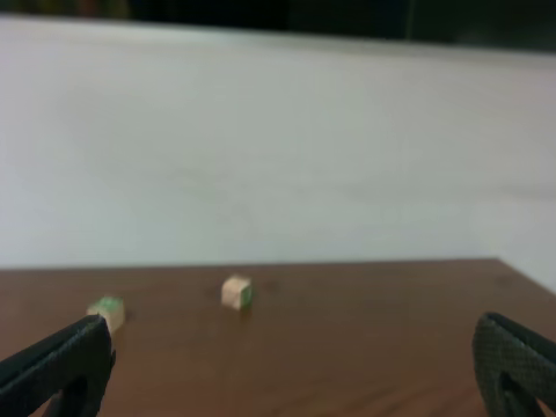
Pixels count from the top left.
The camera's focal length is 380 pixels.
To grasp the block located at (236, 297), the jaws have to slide left.
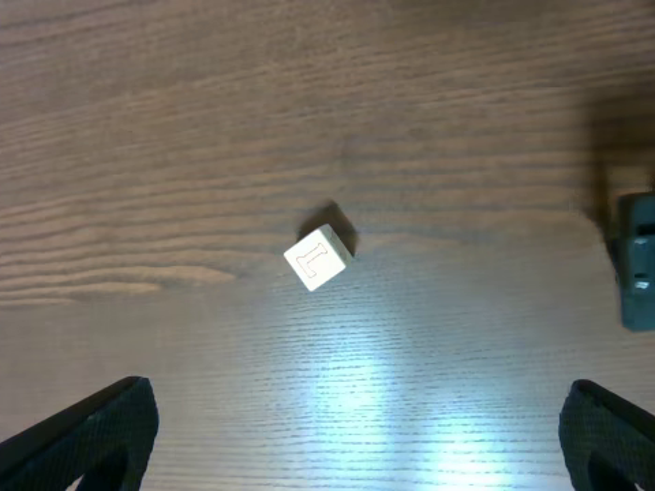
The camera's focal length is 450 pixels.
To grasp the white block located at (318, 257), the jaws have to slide left.
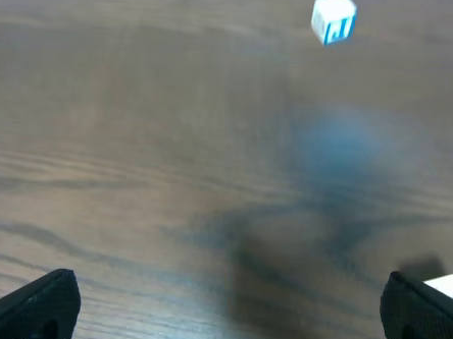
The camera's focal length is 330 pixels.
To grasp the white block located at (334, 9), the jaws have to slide right.
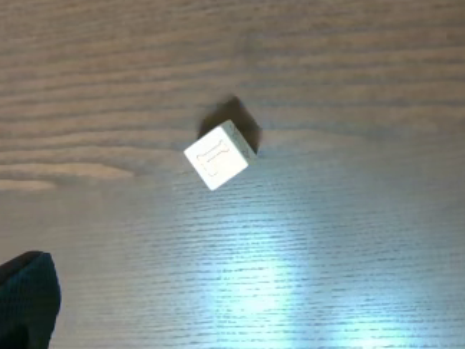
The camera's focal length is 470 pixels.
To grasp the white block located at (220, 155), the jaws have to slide left.
